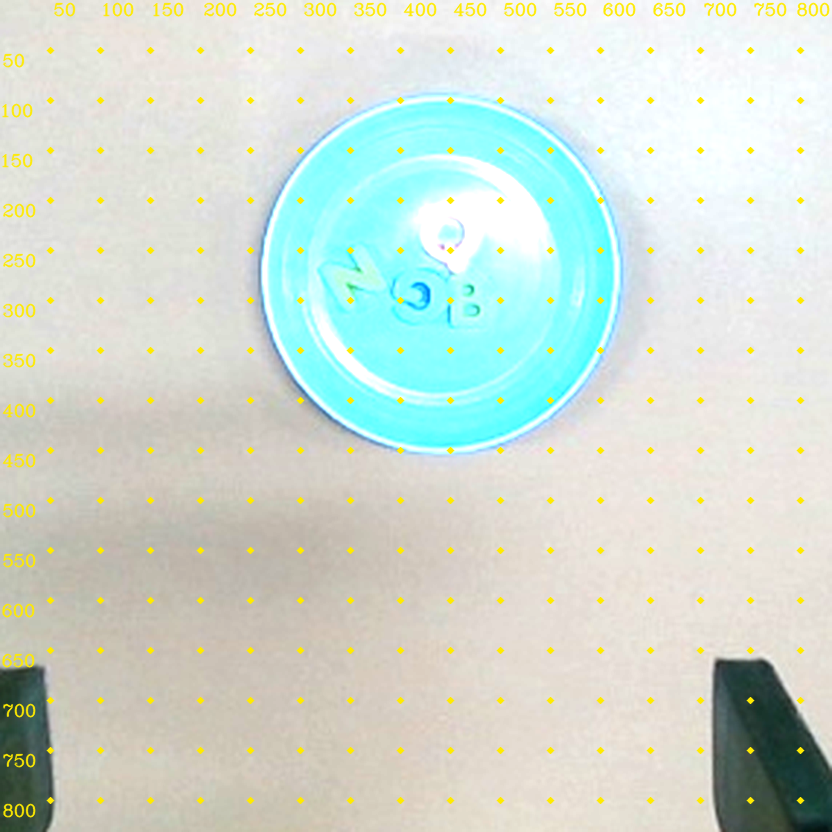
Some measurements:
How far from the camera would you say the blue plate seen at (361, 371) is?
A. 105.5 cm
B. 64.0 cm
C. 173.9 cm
B
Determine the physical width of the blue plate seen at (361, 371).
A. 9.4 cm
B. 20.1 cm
B
